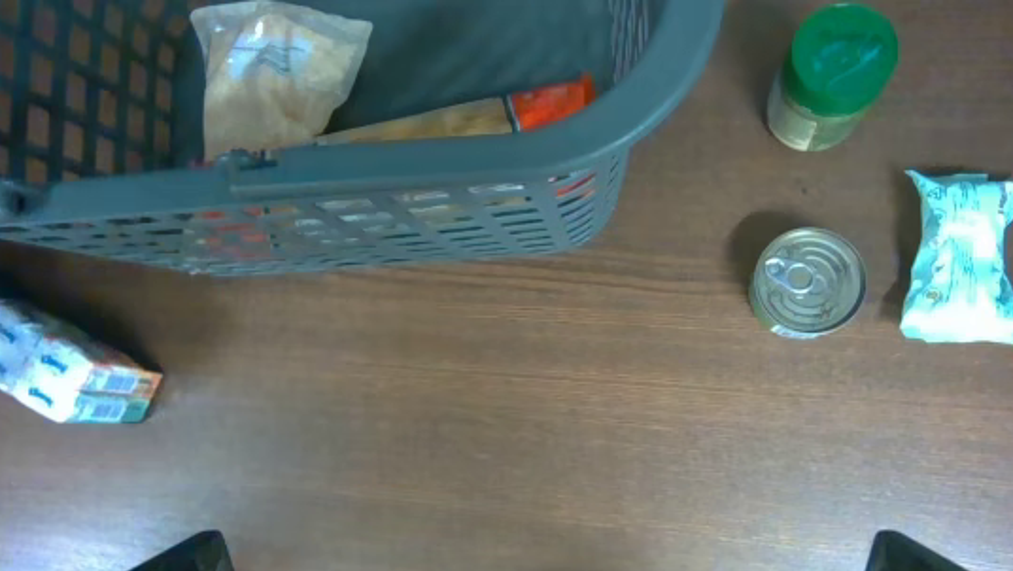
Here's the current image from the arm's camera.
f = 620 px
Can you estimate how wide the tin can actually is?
roughly 78 millimetres
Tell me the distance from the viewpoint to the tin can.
roughly 429 millimetres
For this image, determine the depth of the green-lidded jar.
roughly 390 millimetres
